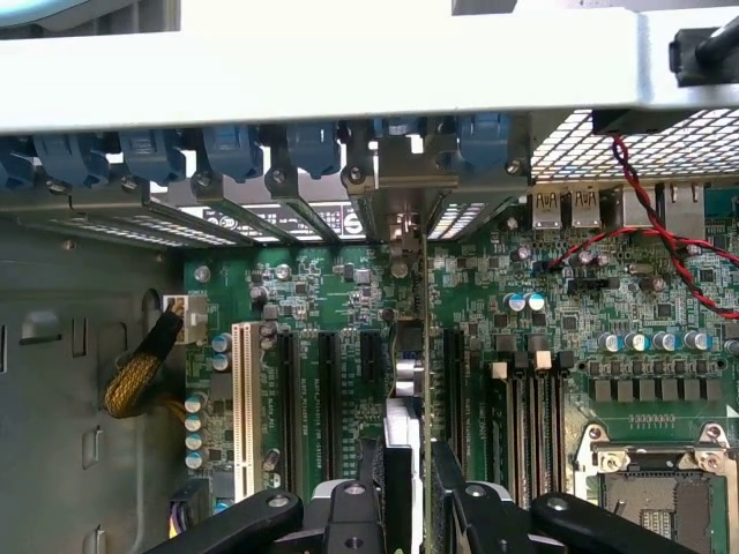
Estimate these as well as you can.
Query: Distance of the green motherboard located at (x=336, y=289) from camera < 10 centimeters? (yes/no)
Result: no
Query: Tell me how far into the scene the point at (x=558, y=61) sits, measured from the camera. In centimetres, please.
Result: 7.5
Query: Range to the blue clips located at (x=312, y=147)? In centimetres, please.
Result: 10.8
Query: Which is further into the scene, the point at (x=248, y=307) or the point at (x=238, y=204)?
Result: point at (x=248, y=307)
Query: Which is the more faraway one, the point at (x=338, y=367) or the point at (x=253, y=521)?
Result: point at (x=338, y=367)
